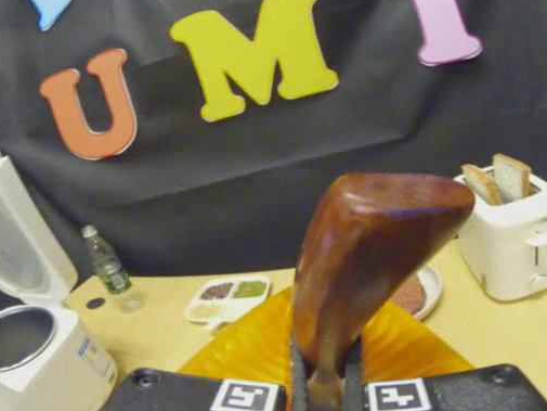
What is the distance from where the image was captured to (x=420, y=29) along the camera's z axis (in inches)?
26.13

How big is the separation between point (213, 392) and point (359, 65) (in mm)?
817

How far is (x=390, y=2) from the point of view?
2.165 feet

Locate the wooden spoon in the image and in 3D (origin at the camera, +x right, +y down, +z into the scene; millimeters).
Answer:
(367, 240), at (17, 8, 63)

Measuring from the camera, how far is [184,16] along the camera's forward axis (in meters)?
0.74

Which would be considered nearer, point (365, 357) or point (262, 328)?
point (365, 357)

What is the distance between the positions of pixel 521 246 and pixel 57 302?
63.7cm

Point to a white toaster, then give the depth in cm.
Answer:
(513,240), 36.5 cm

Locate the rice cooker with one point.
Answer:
(26, 365)

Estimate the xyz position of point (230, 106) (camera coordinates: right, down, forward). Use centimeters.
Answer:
(-11.1, -27.2, 82.9)

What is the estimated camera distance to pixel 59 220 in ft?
2.93

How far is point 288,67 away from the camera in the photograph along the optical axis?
772 millimetres

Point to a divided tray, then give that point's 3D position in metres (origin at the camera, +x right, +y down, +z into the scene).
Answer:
(228, 297), at (-0.090, 0.204, 0.655)

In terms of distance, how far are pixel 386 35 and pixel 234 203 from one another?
612 millimetres

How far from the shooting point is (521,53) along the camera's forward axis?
0.60 metres

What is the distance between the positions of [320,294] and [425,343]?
51mm

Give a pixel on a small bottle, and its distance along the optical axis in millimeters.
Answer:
[106,261], 641 millimeters

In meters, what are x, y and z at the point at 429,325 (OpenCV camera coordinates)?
(0.211, 0.204, 0.437)

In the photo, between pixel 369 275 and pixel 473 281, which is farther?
pixel 473 281

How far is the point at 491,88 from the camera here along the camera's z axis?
666 mm

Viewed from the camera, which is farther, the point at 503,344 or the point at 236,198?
the point at 236,198

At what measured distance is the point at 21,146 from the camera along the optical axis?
803 mm
